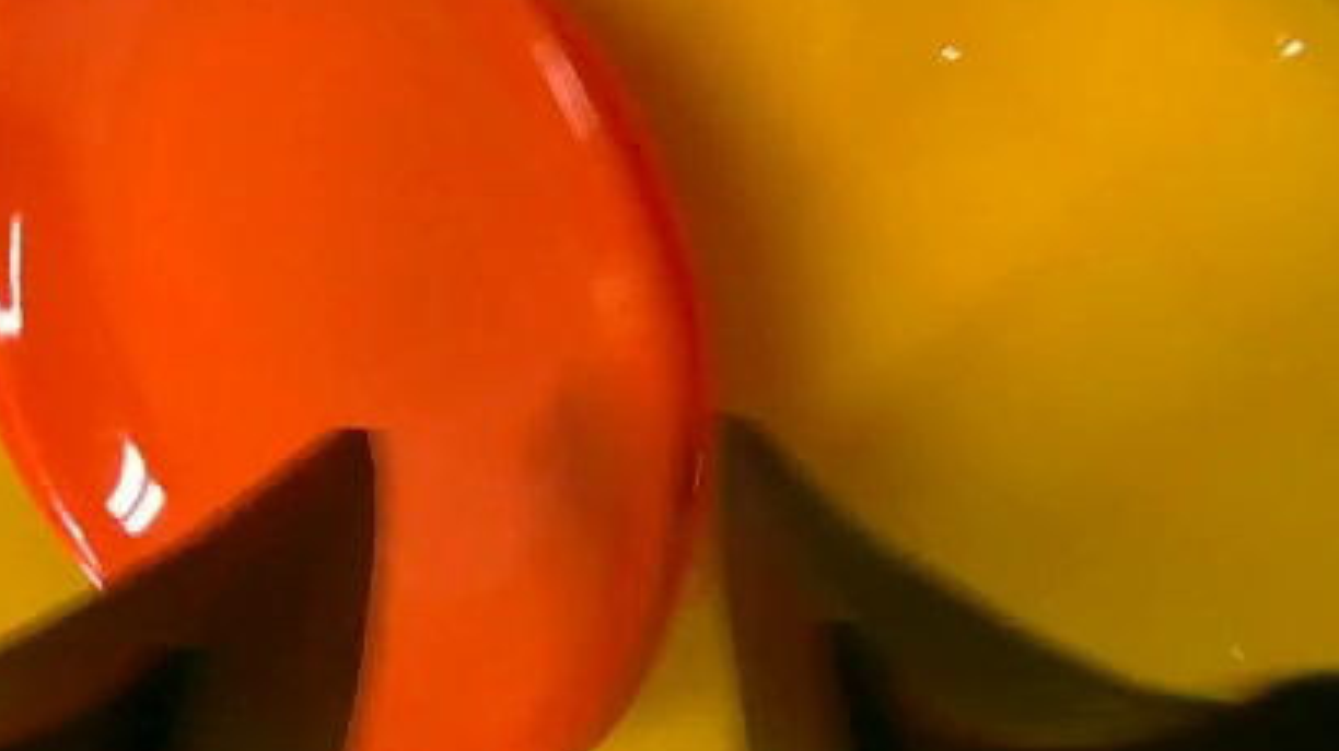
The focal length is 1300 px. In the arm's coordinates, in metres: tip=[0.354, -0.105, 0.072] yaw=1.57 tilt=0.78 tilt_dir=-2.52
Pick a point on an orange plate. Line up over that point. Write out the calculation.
Orange plate: pixel (293, 175)
Going straight down, the gripper lands at: (611, 412)
Offset right in the picture: about -0.057 m
Offset up in the picture: about 0.024 m
Picture right, in the arm's axes = (cos(yaw), sin(yaw)) = (cos(1.57), sin(1.57)) = (0.001, 1.000)
Picture up, in the arm's axes = (-sin(yaw), cos(yaw)) = (-1.000, 0.001)
Move = offset right * picture right + offset up * picture up = -0.057 * (0.001, 1.000) + 0.024 * (-1.000, 0.001) = (-0.024, -0.057) m
Goal = tip + move = (0.354, -0.105) + (-0.024, -0.057) = (0.330, -0.162) m
Length of the move = sqrt((-0.024)^2 + (-0.057)^2) = 0.062 m
Lined up before the move (within 0.02 m)? 0.062 >= 0.02, so no
